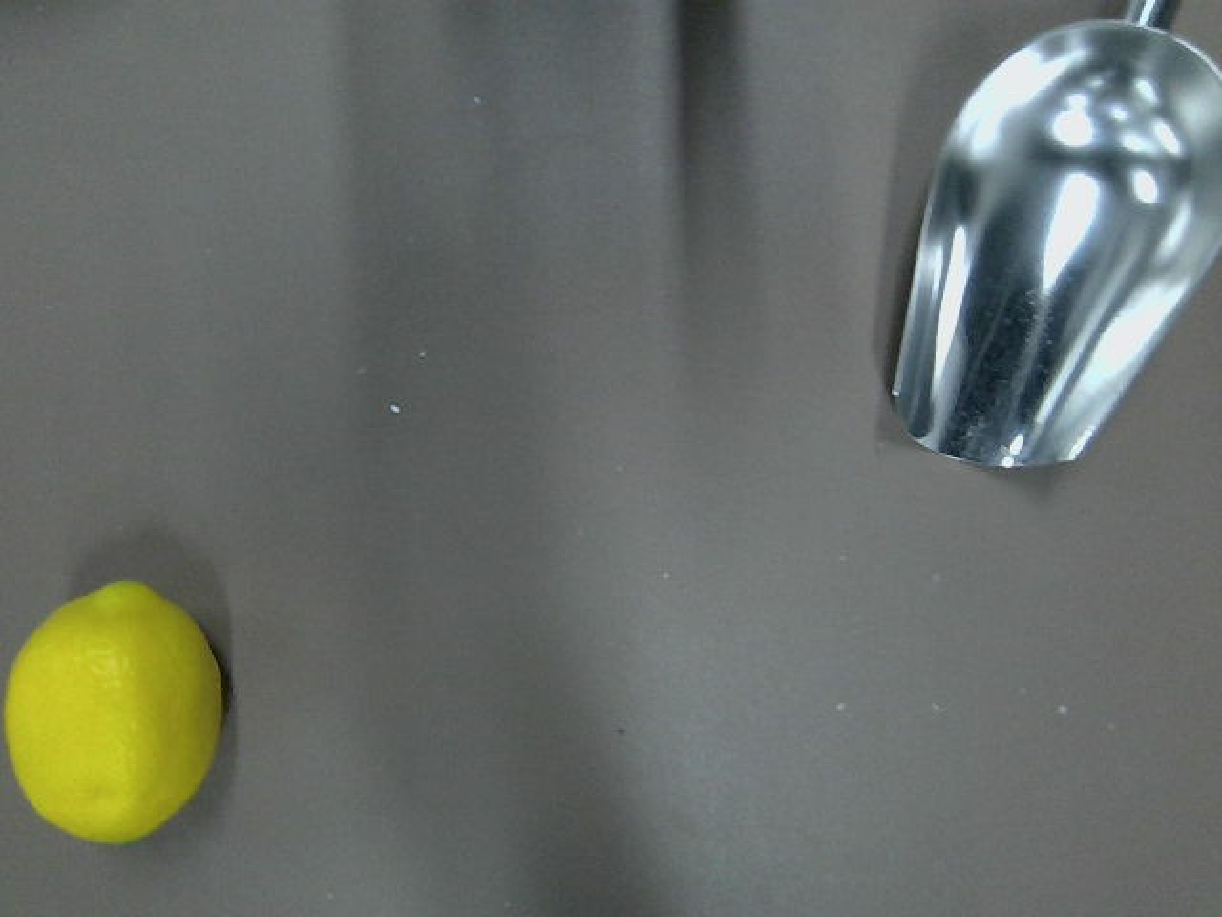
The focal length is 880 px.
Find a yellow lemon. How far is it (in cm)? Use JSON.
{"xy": [111, 702], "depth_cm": 28.8}
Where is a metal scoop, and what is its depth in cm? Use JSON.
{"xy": [1072, 234], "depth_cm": 29.8}
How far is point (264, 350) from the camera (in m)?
0.336
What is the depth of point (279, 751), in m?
0.345
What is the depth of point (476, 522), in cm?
33.7
